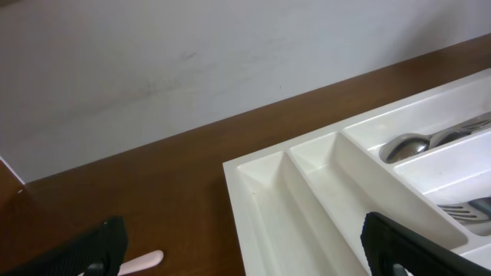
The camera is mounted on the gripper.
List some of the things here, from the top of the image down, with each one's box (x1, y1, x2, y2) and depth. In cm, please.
white cutlery tray: [223, 69, 491, 276]; 32.8 cm
metal spoon: [379, 112, 491, 163]; 34.6 cm
metal fork: [439, 197, 491, 223]; 25.3 cm
pink plastic handle: [118, 250, 163, 276]; 30.3 cm

